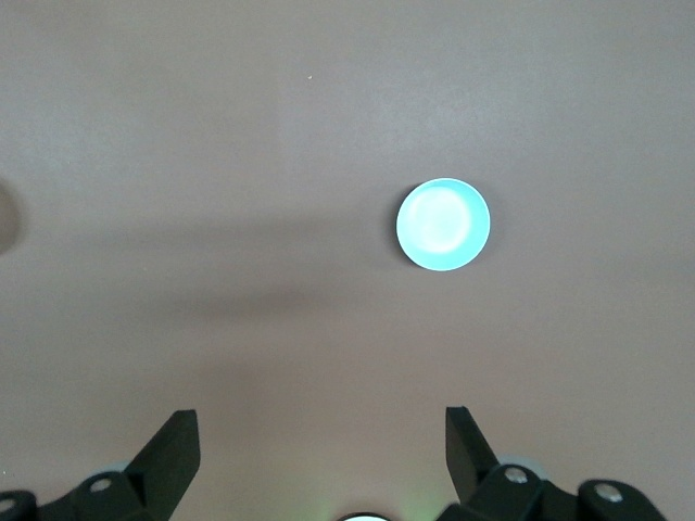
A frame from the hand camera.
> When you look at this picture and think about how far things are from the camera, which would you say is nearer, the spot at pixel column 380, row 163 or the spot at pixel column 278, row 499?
the spot at pixel column 380, row 163
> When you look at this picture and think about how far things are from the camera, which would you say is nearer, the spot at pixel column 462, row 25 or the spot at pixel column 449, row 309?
the spot at pixel column 462, row 25
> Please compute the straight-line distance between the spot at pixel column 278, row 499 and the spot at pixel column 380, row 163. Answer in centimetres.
57.1 centimeters
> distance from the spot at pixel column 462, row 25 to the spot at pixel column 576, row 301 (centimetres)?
40.8 centimeters
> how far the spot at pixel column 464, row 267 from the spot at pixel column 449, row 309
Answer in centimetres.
6.6 centimeters
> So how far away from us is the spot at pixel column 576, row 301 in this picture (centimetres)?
60.4 centimeters
